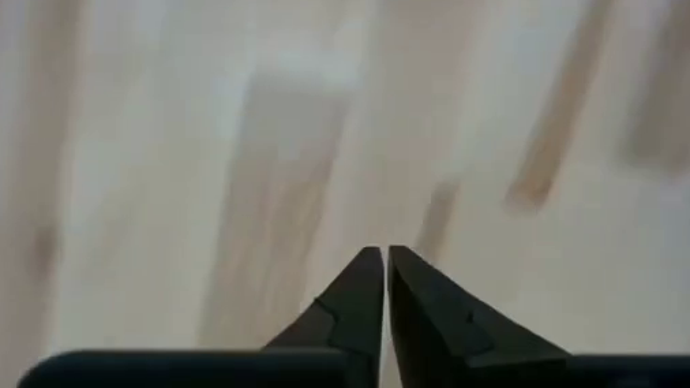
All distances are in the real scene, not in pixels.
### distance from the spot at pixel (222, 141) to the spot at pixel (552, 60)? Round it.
16 centimetres

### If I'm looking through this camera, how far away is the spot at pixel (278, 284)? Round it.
The camera is 23 centimetres from the spot at pixel (278, 284).

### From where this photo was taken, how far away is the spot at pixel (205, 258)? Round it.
23 centimetres.

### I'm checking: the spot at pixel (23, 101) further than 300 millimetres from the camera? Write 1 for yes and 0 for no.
0

